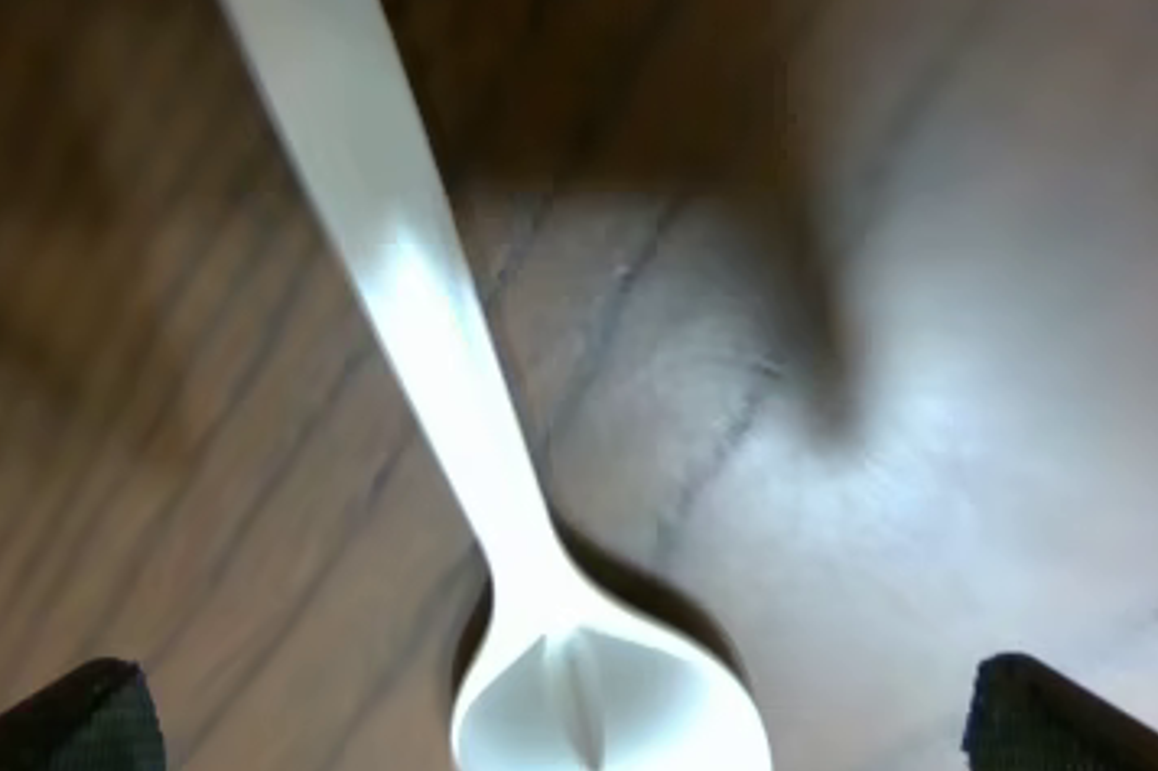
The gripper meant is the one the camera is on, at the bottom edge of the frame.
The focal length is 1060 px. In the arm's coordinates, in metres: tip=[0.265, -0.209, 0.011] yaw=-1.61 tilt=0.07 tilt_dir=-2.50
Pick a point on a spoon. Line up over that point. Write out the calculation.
Spoon: pixel (606, 723)
Where the gripper would land: (534, 604)
Error right in the picture ≈ 0.008 m
Error up in the picture ≈ -0.019 m
Picture right, in the arm's axes = (cos(yaw), sin(yaw)) = (cos(-1.61), sin(-1.61)) = (-0.039, -0.999)
Picture up, in the arm's axes = (-sin(yaw), cos(yaw)) = (0.999, -0.039)
Move = error right × picture right + error up × picture up = 0.008 × (-0.039, -0.999) + (-0.019) × (0.999, -0.039) = (-0.019, -0.007) m
Target = tip + move = (0.265, -0.209) + (-0.019, -0.007) = (0.246, -0.216) m
Distance to move = √((-0.019)² + (-0.007)²) = 0.02025 m
Lined up before moving (within 0.02 m)? 0.02025 ≥ 0.02, so no
